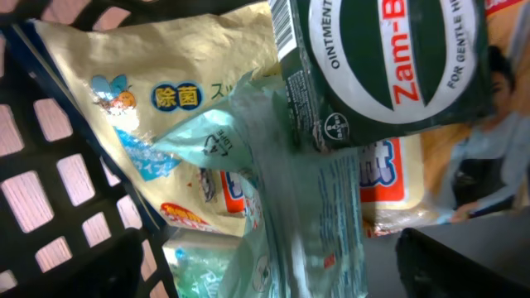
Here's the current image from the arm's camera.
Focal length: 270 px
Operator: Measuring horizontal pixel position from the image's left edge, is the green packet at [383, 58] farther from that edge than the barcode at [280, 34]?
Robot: Yes.
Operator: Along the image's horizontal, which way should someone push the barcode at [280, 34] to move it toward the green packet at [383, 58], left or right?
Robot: Right.
